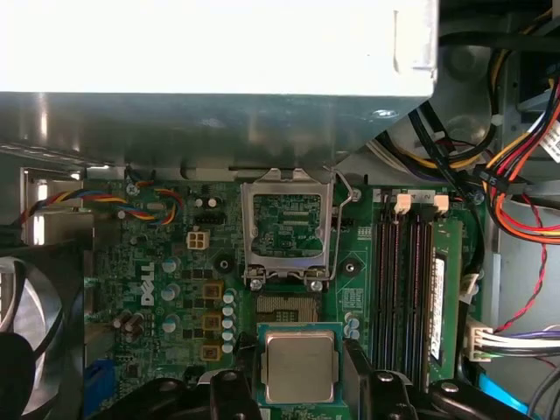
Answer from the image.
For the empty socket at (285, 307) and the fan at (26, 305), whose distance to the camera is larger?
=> the empty socket
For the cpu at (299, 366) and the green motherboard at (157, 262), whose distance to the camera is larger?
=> the green motherboard
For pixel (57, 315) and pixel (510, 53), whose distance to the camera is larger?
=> pixel (510, 53)
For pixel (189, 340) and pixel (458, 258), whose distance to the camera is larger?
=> pixel (189, 340)
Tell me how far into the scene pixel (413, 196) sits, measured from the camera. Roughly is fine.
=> roughly 19 centimeters
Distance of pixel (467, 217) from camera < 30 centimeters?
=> yes
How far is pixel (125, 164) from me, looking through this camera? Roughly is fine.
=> roughly 20 centimeters
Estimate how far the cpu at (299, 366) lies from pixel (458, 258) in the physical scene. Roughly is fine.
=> roughly 9 centimeters
